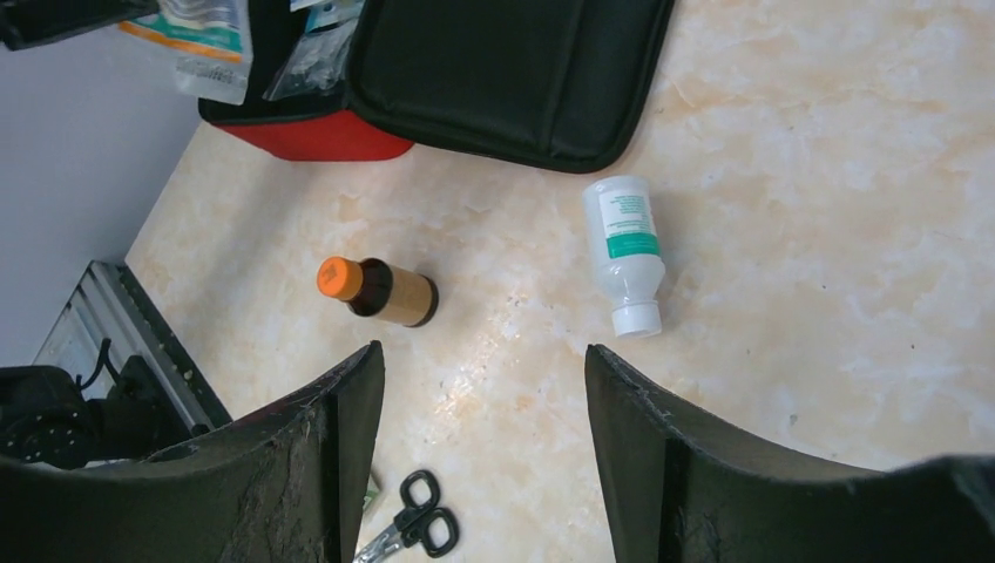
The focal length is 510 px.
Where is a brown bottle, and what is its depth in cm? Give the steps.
Position in the image: (388, 293)
Edges: (371, 316), (383, 262)
Size in pixels = sqrt((383 - 371)^2 + (316 - 262)^2) = 55 px
Physical size ≈ 4.0 cm
Distance from the camera = focal length * physical size / size in pixels = 510 * 4.0 / 55 = 37.1 cm
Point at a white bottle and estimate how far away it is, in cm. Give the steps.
Position in the image: (630, 270)
Edges: (610, 177), (642, 336)
Size in pixels = sqrt((642 - 610)^2 + (336 - 177)^2) = 162 px
Physical size ≈ 10.2 cm
Distance from the camera = focal length * physical size / size in pixels = 510 * 10.2 / 162 = 32.1 cm
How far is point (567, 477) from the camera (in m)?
0.340
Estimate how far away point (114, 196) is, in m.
0.690
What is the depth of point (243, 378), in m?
0.513
